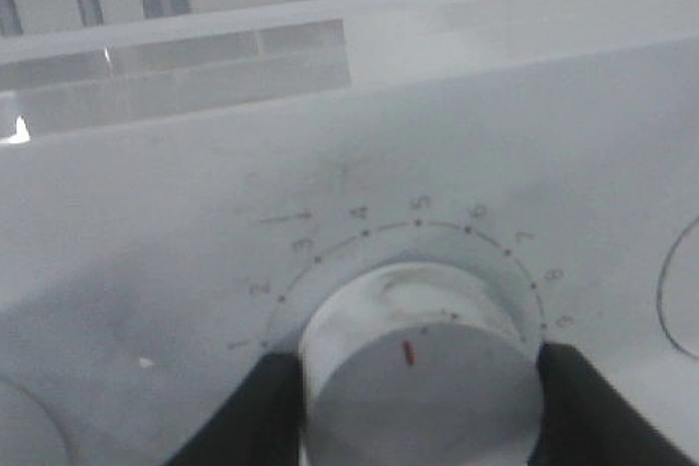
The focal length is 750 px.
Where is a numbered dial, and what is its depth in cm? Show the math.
Location: (424, 427)
Edges: (304, 395), (537, 380)
Size in the image = √((537 − 304)² + (395 − 380)²) = 233 px
Physical size ≈ 3.3 cm
Depth = focal length × physical size ÷ size in the image = 750 × 3.3 ÷ 233 = 10.6 cm
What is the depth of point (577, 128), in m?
0.117
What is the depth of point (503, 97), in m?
0.111
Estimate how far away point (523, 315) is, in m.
0.126
